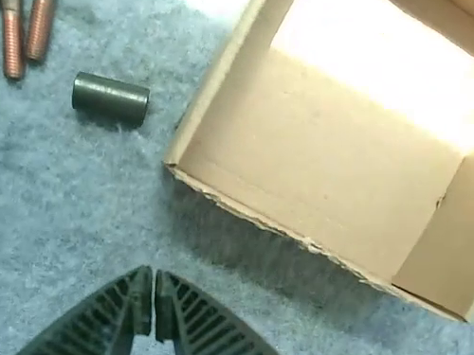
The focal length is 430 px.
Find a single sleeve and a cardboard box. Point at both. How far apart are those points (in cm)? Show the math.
Single sleeve: pixel (111, 99), depth ≈ 19.7 cm
Cardboard box: pixel (323, 162), depth ≈ 22.4 cm
Difference across the image ≈ 11.0 cm
Depth difference = 22.4 − 19.7 = 2.7 cm
Distance = √(difference across the image² + depth difference²) = √(11.0² + 2.7²) = 11.3 cm
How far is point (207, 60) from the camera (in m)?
0.214
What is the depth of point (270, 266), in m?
0.226
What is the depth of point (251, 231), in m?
0.223
